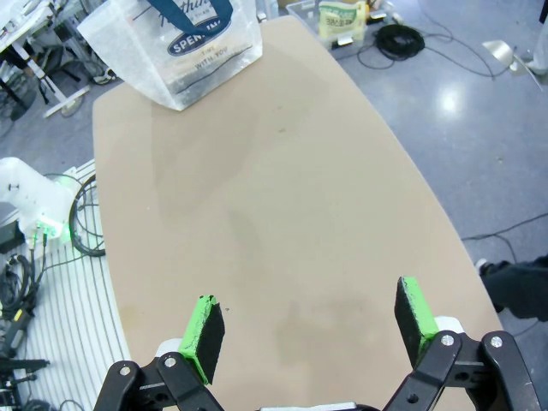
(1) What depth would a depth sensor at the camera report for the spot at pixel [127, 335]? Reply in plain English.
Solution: It's 47 centimetres away.
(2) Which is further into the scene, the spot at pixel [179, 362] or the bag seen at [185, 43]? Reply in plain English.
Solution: The bag seen at [185, 43] is the farther one.
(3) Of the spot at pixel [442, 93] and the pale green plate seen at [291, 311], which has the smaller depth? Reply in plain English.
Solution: No pale green plate in view, so I can't say.
